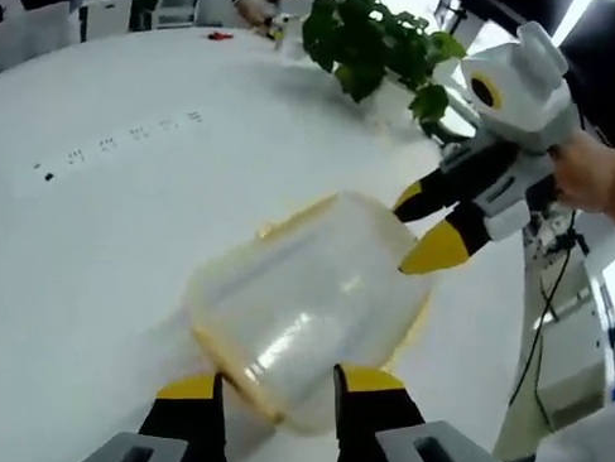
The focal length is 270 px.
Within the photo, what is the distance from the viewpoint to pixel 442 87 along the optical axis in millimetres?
440

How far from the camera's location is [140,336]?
15.1 centimetres

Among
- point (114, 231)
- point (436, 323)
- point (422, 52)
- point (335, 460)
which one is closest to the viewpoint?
point (335, 460)

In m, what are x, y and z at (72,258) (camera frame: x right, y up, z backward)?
(-0.189, -0.019, -0.154)

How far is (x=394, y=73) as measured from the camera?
445mm

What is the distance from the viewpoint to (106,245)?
0.576ft

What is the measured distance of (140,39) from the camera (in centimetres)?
47.7

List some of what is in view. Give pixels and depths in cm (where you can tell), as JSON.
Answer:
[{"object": "clear plastic container", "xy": [299, 289]}, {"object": "green potted plant", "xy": [375, 43], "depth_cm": 37.8}, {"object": "white table", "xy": [22, 258]}]

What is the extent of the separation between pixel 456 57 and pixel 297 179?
0.48 meters

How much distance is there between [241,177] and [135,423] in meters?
0.25

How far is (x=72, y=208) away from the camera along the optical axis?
0.578ft

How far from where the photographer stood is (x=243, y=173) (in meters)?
0.29

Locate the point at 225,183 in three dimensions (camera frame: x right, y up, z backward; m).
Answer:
(-0.085, 0.050, -0.268)

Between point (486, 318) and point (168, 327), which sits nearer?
point (168, 327)

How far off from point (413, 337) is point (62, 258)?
0.34 meters

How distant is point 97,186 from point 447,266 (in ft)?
1.00

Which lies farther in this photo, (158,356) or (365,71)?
(365,71)

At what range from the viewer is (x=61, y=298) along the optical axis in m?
0.13
